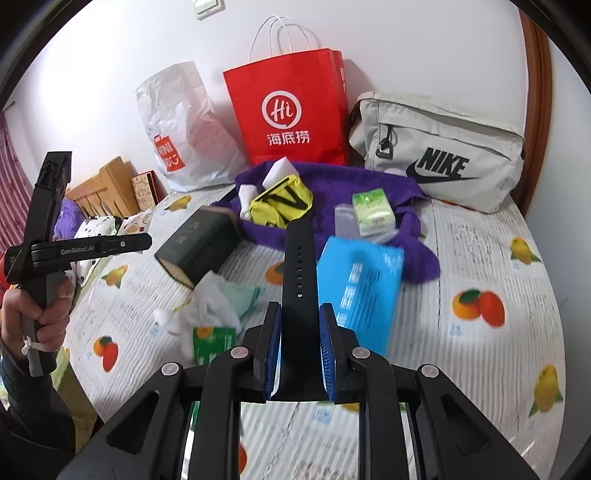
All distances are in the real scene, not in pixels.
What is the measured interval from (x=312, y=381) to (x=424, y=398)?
2.21 inches

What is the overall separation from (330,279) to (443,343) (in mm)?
148

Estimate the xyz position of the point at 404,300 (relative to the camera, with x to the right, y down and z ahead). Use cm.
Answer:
(12.3, 5.8, 24.5)

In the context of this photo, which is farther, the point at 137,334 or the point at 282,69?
the point at 282,69

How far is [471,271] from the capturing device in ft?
0.816

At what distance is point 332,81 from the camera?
327 mm

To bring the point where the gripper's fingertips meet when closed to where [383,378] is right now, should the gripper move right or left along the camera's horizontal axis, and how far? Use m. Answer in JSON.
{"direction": "right", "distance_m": 0.025}

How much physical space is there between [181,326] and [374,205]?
1.034 ft

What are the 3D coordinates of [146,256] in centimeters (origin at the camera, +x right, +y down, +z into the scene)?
(-31.6, 1.0, 39.0)

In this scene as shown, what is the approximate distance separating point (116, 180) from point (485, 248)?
1.226 meters

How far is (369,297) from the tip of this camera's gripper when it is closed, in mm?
88

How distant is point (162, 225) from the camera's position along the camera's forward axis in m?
0.461

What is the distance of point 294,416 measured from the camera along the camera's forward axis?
0.175m

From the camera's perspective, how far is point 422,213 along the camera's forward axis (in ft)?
1.129

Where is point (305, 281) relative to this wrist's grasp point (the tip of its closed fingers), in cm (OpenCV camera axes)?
(0.2, -1.9, 0.6)

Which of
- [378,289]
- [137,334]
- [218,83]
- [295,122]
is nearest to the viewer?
[378,289]

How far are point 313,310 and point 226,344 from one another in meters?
0.153

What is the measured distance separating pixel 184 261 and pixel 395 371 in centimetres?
27.4

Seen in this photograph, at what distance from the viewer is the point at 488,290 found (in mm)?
222

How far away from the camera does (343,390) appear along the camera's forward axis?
61 mm

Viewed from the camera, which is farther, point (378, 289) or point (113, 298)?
point (113, 298)

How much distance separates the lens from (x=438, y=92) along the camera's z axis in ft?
1.148

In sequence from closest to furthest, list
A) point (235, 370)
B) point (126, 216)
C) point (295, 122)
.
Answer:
1. point (235, 370)
2. point (295, 122)
3. point (126, 216)

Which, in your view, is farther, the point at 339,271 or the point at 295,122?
the point at 295,122

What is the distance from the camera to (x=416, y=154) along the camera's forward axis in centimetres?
32.9

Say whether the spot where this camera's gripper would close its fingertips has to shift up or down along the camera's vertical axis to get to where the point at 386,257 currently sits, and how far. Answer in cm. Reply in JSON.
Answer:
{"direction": "up", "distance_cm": 3.0}

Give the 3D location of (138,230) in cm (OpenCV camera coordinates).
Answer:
(-18.6, -2.4, 21.3)
